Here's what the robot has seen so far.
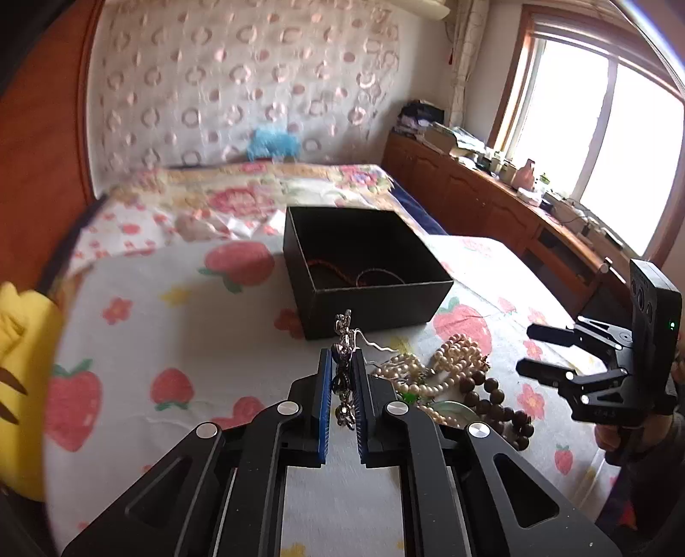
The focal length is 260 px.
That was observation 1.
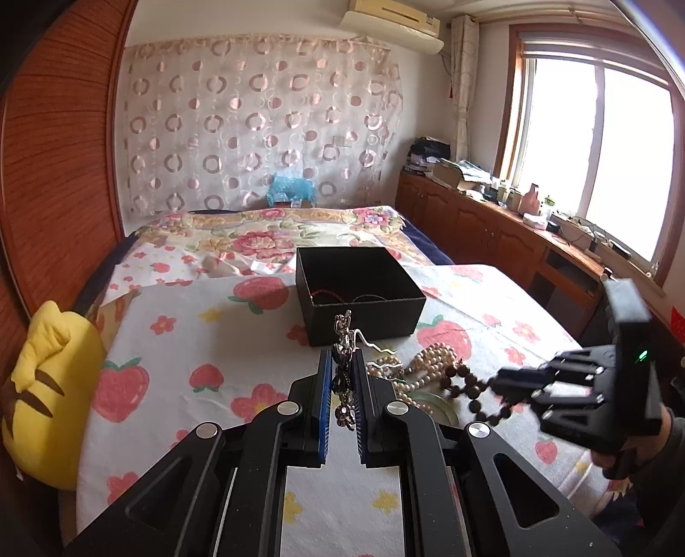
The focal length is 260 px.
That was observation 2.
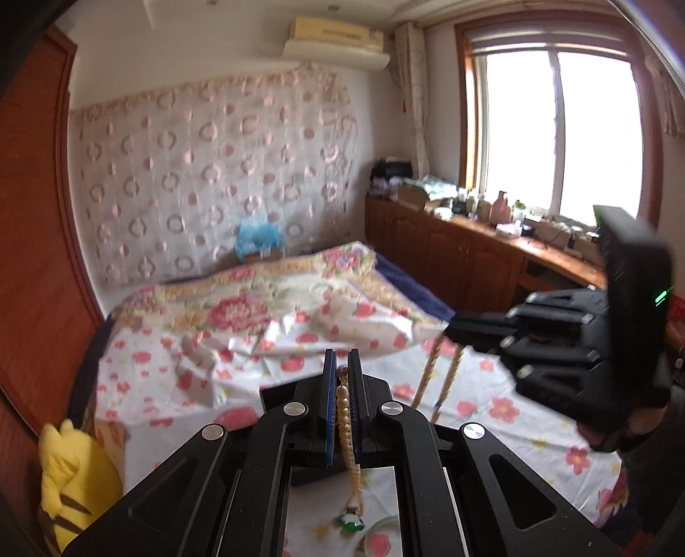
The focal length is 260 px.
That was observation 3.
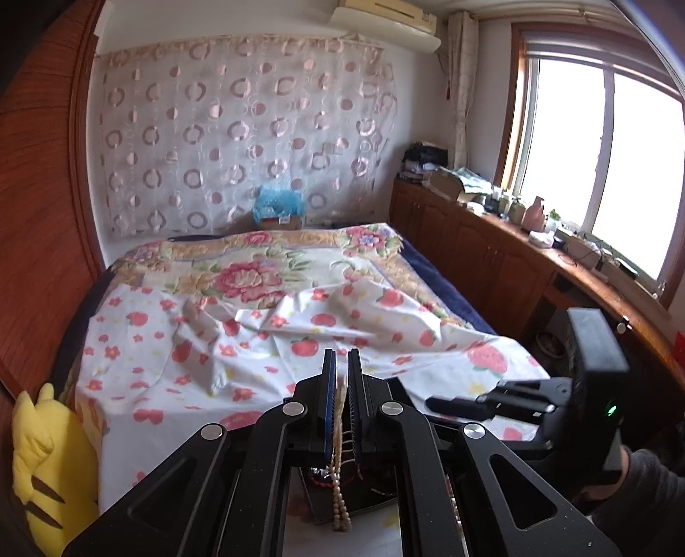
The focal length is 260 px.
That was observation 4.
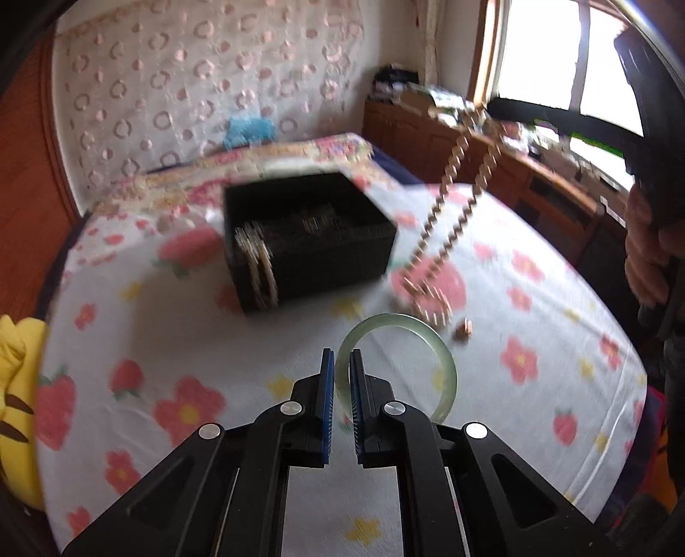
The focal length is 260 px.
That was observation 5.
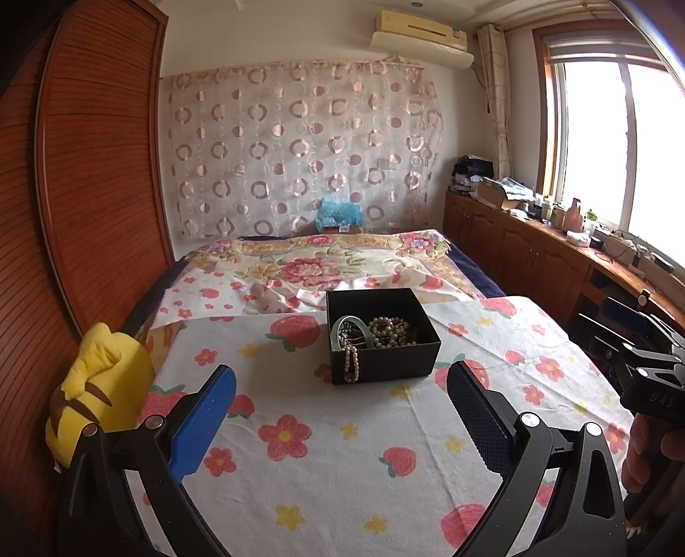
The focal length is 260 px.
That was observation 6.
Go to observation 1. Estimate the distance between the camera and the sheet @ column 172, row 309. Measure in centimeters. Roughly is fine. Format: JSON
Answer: {"estimate_cm": 20}
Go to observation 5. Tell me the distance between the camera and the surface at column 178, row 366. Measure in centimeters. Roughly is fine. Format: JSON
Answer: {"estimate_cm": 16}
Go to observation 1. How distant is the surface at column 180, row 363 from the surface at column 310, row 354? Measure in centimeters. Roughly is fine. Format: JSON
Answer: {"estimate_cm": 10}
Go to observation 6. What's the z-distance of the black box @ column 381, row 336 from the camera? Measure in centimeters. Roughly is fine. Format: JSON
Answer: {"estimate_cm": 35}
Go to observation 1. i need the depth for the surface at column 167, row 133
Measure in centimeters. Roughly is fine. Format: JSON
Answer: {"estimate_cm": 129}
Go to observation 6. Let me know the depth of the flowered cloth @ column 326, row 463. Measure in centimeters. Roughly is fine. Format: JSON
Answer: {"estimate_cm": 21}
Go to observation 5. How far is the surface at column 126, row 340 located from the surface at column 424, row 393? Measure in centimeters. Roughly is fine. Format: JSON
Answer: {"estimate_cm": 24}
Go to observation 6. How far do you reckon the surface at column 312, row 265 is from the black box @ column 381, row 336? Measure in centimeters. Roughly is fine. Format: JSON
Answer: {"estimate_cm": 92}
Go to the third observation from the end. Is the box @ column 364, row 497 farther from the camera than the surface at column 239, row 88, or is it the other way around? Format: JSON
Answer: {"estimate": "surface at column 239, row 88"}
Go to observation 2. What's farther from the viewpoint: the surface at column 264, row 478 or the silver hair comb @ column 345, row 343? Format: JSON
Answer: {"estimate": "silver hair comb @ column 345, row 343"}
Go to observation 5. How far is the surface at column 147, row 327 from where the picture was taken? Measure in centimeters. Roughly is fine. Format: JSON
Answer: {"estimate_cm": 17}
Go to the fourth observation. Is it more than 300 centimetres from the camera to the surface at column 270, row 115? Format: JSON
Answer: {"estimate": false}
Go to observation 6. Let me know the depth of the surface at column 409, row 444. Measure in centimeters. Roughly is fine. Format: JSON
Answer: {"estimate_cm": 23}
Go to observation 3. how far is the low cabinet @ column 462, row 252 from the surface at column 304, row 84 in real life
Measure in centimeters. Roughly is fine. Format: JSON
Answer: {"estimate_cm": 170}
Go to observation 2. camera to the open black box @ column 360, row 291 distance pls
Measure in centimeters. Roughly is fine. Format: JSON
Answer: {"estimate_cm": 36}
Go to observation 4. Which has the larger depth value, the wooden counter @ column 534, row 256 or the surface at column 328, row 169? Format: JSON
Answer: {"estimate": "surface at column 328, row 169"}
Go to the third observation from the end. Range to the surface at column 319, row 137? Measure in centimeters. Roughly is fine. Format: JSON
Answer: {"estimate_cm": 168}
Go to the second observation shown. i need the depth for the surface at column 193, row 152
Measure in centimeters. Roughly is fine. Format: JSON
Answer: {"estimate_cm": 153}
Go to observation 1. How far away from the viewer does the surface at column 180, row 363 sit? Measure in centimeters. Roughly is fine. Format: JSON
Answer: {"estimate_cm": 17}
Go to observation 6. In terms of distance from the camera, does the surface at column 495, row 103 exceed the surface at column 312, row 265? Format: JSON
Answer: {"estimate": true}
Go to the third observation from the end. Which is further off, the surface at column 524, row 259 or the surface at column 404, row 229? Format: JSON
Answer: {"estimate": "surface at column 404, row 229"}
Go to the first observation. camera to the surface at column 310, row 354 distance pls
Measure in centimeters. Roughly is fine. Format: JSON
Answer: {"estimate_cm": 20}
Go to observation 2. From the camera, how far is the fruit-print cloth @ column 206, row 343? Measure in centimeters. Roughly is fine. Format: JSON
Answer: {"estimate_cm": 26}
